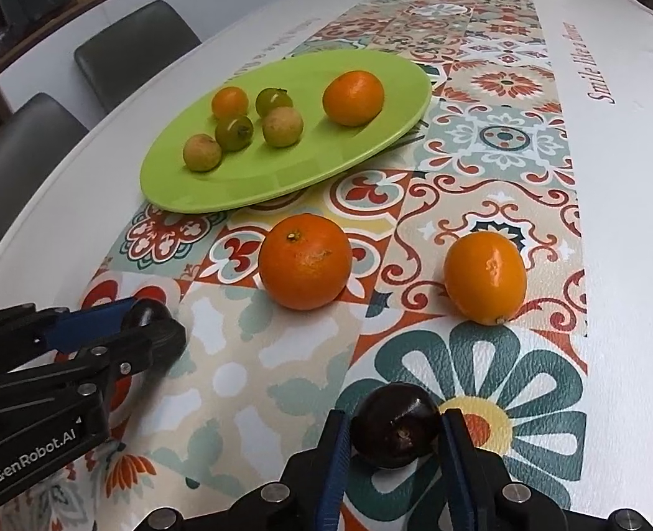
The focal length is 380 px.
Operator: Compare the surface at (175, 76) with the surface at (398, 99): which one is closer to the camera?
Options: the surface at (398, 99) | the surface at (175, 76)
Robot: the surface at (398, 99)
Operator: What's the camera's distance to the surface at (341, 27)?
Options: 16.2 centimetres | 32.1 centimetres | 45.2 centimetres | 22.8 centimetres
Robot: 45.2 centimetres
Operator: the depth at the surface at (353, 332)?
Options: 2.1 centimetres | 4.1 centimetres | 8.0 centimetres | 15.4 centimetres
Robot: 15.4 centimetres
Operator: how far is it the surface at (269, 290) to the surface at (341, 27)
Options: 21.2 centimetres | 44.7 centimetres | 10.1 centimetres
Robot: 44.7 centimetres
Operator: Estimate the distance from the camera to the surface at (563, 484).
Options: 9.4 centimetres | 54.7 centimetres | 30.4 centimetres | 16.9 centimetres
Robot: 9.4 centimetres
